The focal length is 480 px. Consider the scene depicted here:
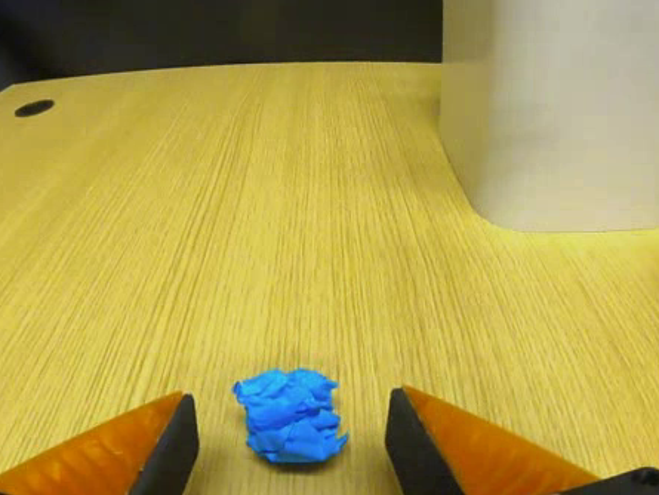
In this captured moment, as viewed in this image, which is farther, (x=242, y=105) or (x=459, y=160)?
(x=242, y=105)

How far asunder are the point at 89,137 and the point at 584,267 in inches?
16.48

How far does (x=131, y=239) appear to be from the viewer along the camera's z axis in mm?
264

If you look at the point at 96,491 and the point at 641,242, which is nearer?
the point at 96,491

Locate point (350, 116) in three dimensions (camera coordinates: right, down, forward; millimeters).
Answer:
(20, -136, 418)

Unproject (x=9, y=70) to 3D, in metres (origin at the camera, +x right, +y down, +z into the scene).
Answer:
(-0.501, -0.309, 0.570)

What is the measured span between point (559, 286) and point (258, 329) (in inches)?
6.25

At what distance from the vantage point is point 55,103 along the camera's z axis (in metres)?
0.478

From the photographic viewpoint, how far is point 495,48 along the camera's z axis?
22.5 cm

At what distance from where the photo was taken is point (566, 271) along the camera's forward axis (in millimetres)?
245

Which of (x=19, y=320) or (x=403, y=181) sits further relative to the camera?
(x=403, y=181)

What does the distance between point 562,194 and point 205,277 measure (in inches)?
8.40

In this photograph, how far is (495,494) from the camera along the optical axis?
3.53 inches

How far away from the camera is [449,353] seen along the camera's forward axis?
0.200m

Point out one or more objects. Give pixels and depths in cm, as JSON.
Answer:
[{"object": "white bin", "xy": [588, 36], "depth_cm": 19.5}, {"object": "blue crumpled paper", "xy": [290, 415], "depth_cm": 15.2}, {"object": "wooden desktop", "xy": [92, 228], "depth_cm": 27.1}]

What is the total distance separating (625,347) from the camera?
0.647 ft

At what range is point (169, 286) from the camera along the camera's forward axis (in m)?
0.232

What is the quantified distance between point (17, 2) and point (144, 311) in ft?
2.069
